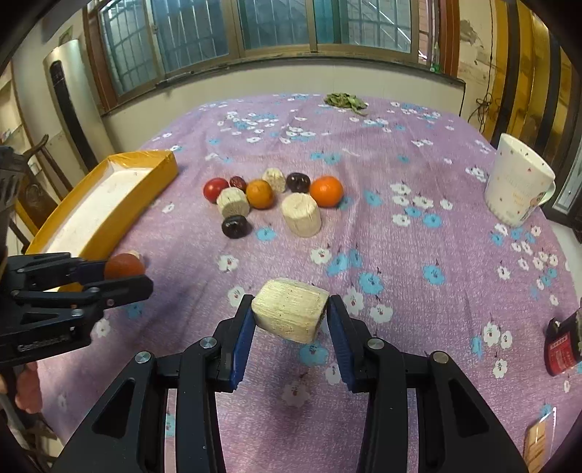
sensor-to-spot at (222, 365) distance = 0.068 metres.
sensor-to-pale banana chunk located at (289, 314) distance = 0.100 metres.
sensor-to-spot at (408, 174) distance = 0.271 metres.
sensor-to-spot at (433, 219) distance = 0.213 metres.
sensor-to-spot at (193, 113) distance = 0.567 metres.
sensor-to-spot at (248, 290) distance = 0.181 metres.
